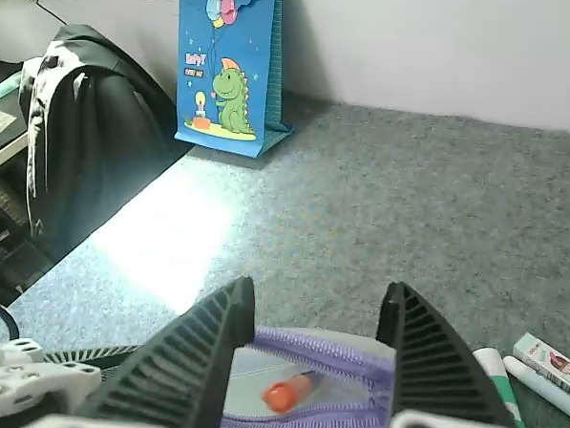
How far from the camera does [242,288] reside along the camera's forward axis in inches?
4.88

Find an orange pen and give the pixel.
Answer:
(286, 393)

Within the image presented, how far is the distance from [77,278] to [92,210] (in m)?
0.311

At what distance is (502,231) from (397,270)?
3.99 inches

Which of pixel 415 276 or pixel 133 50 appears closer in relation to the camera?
pixel 415 276

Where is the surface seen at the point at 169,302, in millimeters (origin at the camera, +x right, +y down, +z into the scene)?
(-131, 101, 492)

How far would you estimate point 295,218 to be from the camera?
0.516 metres

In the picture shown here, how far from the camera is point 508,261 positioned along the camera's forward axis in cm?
37.0

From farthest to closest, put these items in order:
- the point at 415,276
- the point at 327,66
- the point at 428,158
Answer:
1. the point at 327,66
2. the point at 428,158
3. the point at 415,276

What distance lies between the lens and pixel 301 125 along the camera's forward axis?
0.665m

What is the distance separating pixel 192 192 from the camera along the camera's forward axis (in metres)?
0.642

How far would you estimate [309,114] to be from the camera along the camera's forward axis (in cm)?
67.6

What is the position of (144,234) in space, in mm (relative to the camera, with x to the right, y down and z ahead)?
(-197, 29, 610)

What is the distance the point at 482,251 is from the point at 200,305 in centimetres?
33.8

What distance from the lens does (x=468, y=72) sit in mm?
462

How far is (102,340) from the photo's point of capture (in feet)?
1.599

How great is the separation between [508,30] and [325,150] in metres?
0.258

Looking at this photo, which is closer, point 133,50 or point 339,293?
point 339,293
